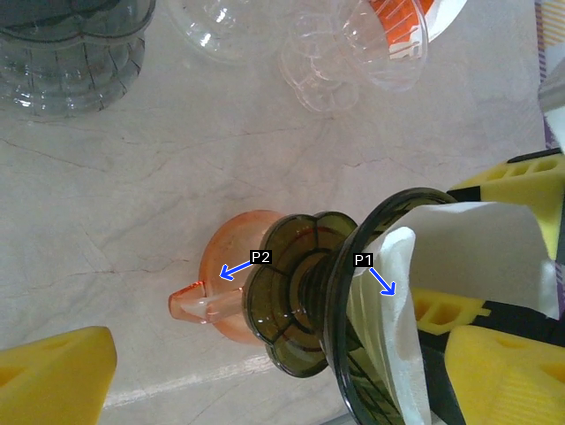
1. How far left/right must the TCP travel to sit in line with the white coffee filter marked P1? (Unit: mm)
34 mm right or so.
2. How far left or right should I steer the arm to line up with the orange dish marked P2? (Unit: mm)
Estimate: 42 mm left.
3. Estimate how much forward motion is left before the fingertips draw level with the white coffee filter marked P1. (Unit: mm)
Roughly 16 mm.
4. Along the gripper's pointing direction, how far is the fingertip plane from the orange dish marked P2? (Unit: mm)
148 mm ahead.
